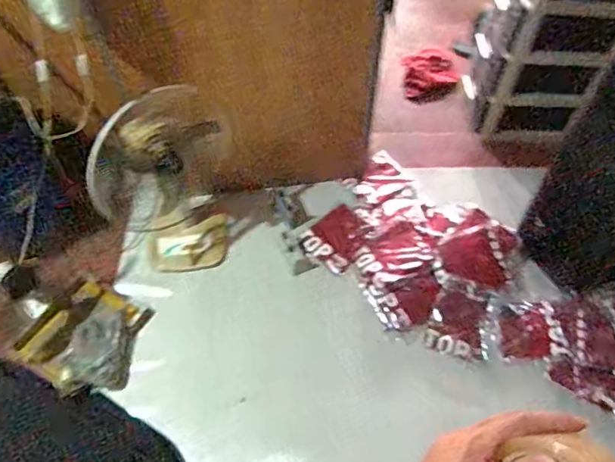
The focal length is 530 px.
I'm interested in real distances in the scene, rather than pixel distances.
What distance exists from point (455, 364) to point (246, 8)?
116.2 cm

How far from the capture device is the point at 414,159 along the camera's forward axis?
7.116 ft

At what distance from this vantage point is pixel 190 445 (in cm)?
143.2

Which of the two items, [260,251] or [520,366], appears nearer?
[520,366]

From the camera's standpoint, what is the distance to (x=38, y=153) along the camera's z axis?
1568 millimetres

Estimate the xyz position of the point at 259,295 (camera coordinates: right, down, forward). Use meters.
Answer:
(-0.152, 0.204, 1.677)

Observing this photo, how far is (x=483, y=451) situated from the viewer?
0.35 metres

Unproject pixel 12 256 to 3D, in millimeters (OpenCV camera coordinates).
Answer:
(-842, 72, 1565)

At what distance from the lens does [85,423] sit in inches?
56.67

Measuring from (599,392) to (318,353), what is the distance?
822mm

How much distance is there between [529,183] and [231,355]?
124.8 cm

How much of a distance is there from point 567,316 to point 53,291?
1542 millimetres

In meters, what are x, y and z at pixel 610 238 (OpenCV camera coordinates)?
(0.934, 0.024, 1.568)

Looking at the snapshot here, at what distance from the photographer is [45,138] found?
1.54 m

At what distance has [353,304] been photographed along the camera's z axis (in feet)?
5.26

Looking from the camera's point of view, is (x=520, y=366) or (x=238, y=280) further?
(x=238, y=280)

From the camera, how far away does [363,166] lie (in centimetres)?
182.3

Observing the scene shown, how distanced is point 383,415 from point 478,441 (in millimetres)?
1197

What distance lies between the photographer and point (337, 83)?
5.315 feet

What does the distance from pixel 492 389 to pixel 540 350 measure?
0.19 meters

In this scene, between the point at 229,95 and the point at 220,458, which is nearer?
the point at 220,458
